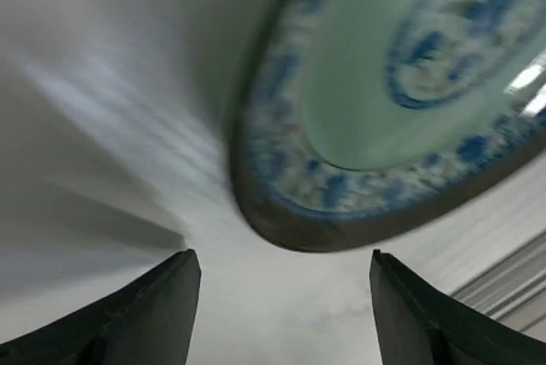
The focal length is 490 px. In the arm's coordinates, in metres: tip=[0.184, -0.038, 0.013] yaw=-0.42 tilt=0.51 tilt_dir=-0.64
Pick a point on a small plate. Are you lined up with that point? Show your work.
Small plate: pixel (445, 34)
Going straight down, the gripper lands at: (279, 254)
Offset right in the image ≈ 0.055 m
Offset up in the image ≈ 0.055 m
Image right, in the arm's axes = (cos(yaw), sin(yaw)) = (cos(-0.42), sin(-0.42)) = (0.913, -0.408)
Image up, in the arm's axes = (-sin(yaw), cos(yaw)) = (0.408, 0.913)
Move = offset right × image right + offset up × image up = 0.055 × (0.913, -0.408) + 0.055 × (0.408, 0.913) = (0.073, 0.028) m
Target = tip + move = (0.184, -0.038) + (0.073, 0.028) = (0.257, -0.010) m
Distance to move = √(0.073² + 0.028²) = 0.078 m
Lined up (within 0.02 m)? 0.078 ≥ 0.02, so no
